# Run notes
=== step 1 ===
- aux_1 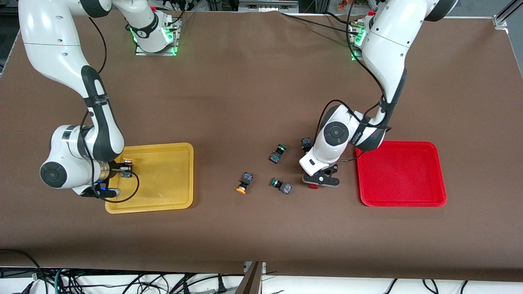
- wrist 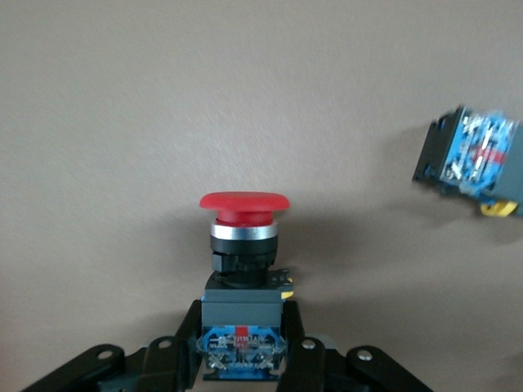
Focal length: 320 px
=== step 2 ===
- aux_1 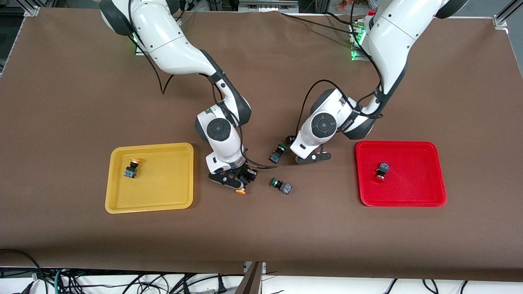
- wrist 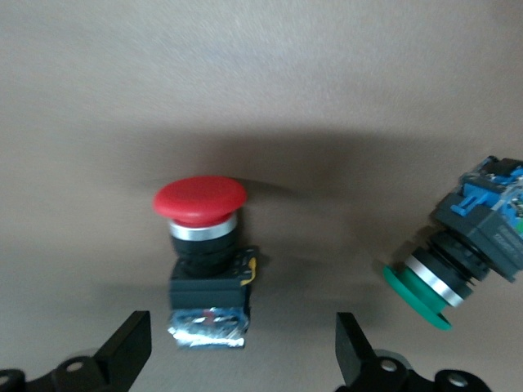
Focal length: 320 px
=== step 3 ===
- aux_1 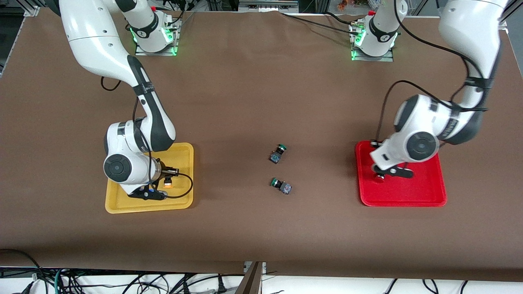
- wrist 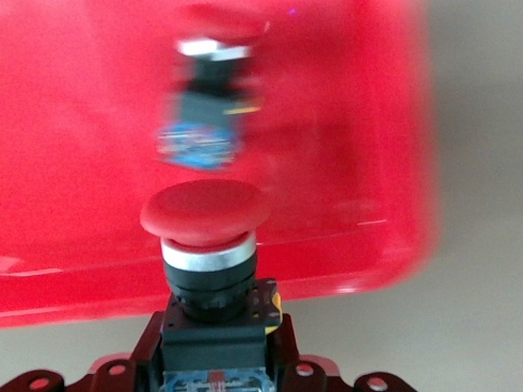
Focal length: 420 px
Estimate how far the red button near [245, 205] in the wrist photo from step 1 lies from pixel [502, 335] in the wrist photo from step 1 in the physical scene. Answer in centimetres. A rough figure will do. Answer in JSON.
{"estimate_cm": 15}
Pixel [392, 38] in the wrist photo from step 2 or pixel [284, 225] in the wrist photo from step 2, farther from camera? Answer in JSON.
{"estimate": "pixel [284, 225] in the wrist photo from step 2"}
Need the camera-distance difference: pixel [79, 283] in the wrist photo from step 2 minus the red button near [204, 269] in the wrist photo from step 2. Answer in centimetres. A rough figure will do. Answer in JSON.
{"estimate_cm": 3}
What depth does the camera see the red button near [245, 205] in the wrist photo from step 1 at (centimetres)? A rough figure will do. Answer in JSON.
{"estimate_cm": 13}
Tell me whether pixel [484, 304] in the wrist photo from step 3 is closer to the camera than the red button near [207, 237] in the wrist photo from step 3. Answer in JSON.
{"estimate": false}
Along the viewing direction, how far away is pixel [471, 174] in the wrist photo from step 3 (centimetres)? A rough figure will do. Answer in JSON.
{"estimate_cm": 23}
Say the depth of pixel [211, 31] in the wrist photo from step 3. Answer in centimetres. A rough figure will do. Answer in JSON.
{"estimate_cm": 21}
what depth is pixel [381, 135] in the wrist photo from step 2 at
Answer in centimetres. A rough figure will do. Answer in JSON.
{"estimate_cm": 15}
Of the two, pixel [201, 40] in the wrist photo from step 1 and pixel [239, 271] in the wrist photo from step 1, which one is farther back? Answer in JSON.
{"estimate": "pixel [201, 40] in the wrist photo from step 1"}
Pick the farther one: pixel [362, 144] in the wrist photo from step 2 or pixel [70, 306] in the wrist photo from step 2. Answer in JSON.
{"estimate": "pixel [70, 306] in the wrist photo from step 2"}
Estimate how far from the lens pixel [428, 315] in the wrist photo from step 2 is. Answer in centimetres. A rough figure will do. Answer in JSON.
{"estimate_cm": 14}
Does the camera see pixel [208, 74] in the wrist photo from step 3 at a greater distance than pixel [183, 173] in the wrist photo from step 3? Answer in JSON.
{"estimate": false}
